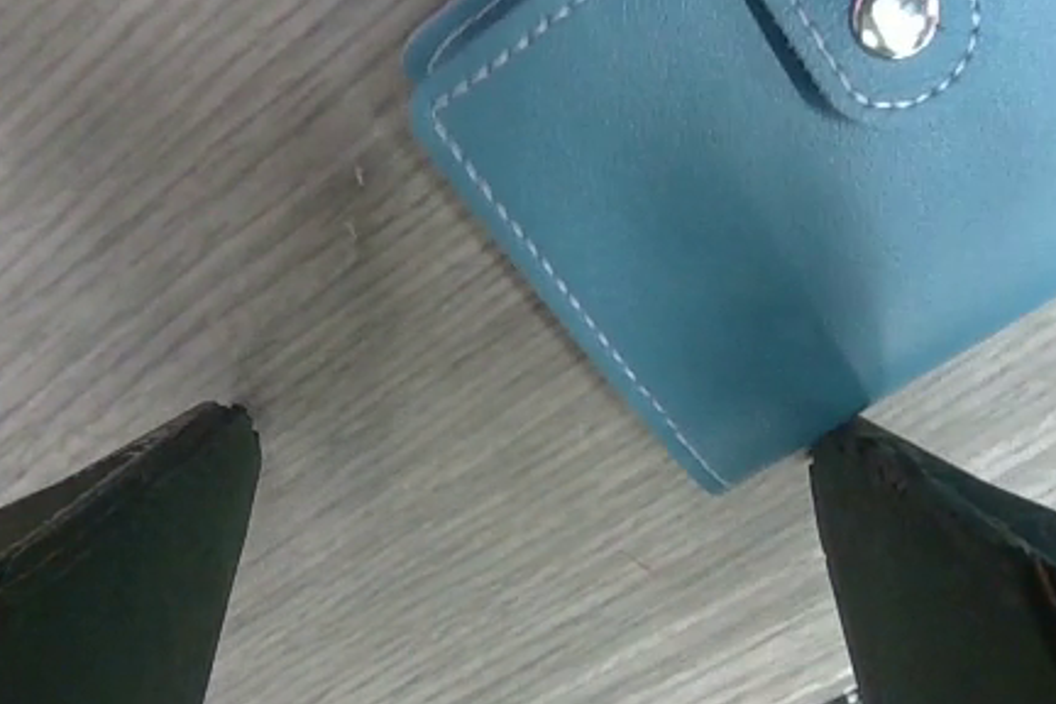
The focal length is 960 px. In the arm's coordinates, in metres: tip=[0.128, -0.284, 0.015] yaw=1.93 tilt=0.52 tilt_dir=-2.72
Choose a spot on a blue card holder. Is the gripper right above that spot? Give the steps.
Blue card holder: pixel (922, 18)
Spot straight below the gripper: (532, 420)
Error right in the image ≈ 0.044 m
Error up in the image ≈ 0.064 m
Image right, in the arm's axes = (cos(yaw), sin(yaw)) = (cos(1.93), sin(1.93)) = (-0.352, 0.936)
Image up, in the arm's axes = (-sin(yaw), cos(yaw)) = (-0.936, -0.352)
Move = error right · image right + error up · image up = 0.044 · (-0.352, 0.936) + 0.064 · (-0.936, -0.352) = (-0.075, 0.019) m
Target = tip + move = (0.128, -0.284) + (-0.075, 0.019) = (0.053, -0.265) m
Length of the move = √((-0.075)² + 0.019²) = 0.077 m
Lined up (within 0.02 m)? 0.077 ≥ 0.02, so no
